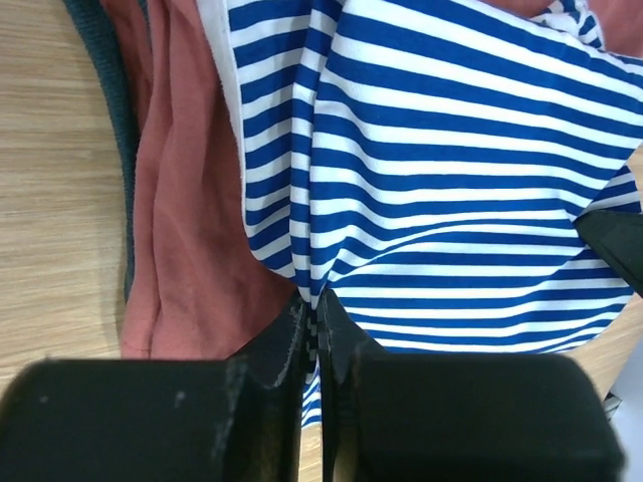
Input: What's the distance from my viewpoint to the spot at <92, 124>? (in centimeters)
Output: It's 13.9 cm away.
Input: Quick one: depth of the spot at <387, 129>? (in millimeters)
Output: Roughly 128 mm.
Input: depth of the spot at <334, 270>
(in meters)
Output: Roughly 0.147 m.
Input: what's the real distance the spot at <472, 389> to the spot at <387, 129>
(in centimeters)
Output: I get 10.8 cm.
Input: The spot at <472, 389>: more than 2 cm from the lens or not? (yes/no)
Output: yes
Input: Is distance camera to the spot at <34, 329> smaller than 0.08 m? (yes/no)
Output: no
